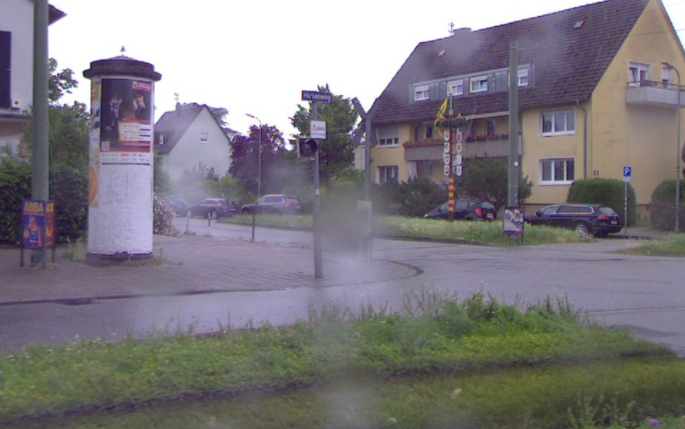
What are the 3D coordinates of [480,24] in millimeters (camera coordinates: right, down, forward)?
(9877, -13393, 57228)

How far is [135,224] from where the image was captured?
15.2m

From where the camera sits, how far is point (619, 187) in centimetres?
4066

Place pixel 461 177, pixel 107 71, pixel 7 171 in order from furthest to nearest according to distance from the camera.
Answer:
pixel 461 177
pixel 7 171
pixel 107 71

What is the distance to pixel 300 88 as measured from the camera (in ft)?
48.3

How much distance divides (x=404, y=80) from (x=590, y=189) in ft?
69.8

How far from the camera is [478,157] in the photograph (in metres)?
43.6

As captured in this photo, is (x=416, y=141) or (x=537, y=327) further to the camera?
(x=416, y=141)

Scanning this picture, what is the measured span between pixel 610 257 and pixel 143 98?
1178 cm

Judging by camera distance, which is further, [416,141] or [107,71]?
[416,141]

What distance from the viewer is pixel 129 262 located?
14.7 meters

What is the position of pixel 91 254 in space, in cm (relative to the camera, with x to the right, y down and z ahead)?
(-515, 81, 1498)

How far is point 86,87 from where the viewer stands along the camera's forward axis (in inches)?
590

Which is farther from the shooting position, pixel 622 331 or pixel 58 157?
pixel 58 157

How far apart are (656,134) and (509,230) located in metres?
26.3

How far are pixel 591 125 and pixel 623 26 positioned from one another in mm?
6421

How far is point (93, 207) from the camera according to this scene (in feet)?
49.1

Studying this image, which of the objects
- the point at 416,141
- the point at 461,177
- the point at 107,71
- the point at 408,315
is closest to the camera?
the point at 408,315

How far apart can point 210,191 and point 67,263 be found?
47288mm

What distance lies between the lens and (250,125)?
56911 millimetres

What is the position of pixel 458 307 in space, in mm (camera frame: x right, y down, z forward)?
(1127, 888, 7896)

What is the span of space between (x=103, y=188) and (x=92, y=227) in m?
0.81

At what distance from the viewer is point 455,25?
2354 inches
